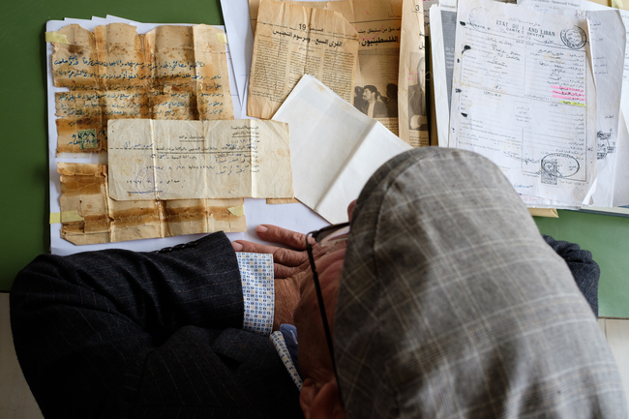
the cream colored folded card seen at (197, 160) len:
244 mm
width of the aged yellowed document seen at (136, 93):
236 mm
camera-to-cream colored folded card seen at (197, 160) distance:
642 mm
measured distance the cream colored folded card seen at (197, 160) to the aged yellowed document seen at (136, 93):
124 mm
